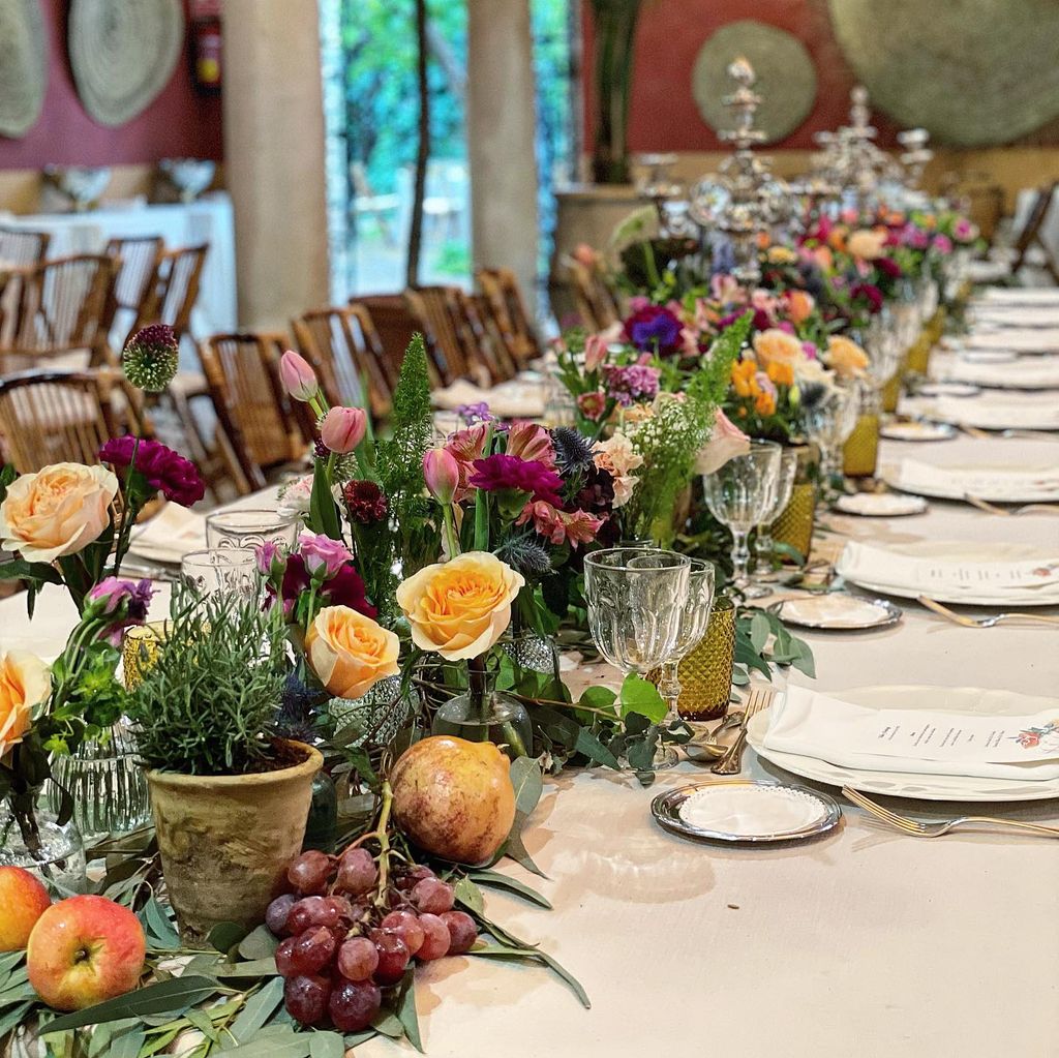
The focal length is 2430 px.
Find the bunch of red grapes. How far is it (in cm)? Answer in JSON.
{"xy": [358, 934], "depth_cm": 152.6}
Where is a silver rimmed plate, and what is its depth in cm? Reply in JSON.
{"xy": [745, 812], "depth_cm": 183.7}
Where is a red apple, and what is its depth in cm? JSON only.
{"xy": [85, 953], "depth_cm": 152.4}
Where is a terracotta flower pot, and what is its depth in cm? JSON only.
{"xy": [230, 839], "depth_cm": 157.8}
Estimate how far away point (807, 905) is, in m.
1.684
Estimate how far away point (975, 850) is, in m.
1.781
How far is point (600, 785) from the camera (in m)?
1.922
